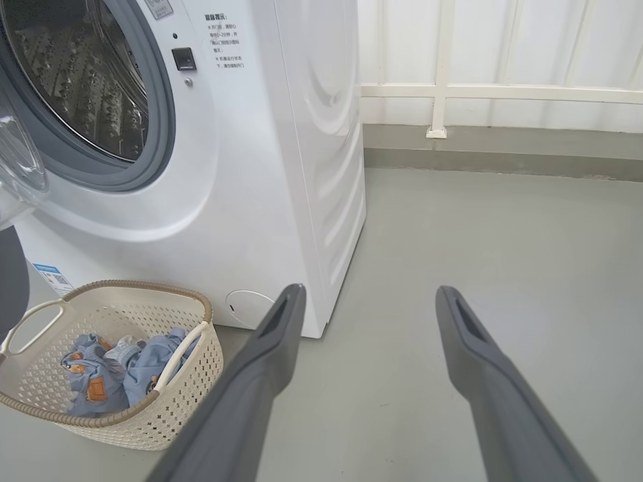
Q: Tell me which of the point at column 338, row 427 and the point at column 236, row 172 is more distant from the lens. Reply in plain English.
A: Given the point at column 338, row 427 and the point at column 236, row 172, the farther one from the lens is the point at column 338, row 427.
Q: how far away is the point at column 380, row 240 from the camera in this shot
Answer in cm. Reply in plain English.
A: From the lens, the point at column 380, row 240 is about 79.2 centimeters away.
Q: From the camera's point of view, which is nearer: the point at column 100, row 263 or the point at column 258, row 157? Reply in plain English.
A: Measured from the camera, the closer of the point at column 100, row 263 and the point at column 258, row 157 is the point at column 258, row 157.
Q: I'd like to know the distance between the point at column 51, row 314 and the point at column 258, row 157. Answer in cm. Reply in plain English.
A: Between the point at column 51, row 314 and the point at column 258, row 157, the distance is 44.4 centimeters.
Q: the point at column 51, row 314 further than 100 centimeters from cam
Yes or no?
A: no
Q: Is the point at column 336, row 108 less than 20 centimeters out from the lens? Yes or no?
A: no
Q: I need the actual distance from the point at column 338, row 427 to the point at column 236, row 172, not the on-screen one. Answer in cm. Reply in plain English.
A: Between the point at column 338, row 427 and the point at column 236, row 172, the distance is 37.0 centimeters.
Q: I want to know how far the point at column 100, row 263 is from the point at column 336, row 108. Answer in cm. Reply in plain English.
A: The point at column 100, row 263 and the point at column 336, row 108 are 47.6 centimeters apart.
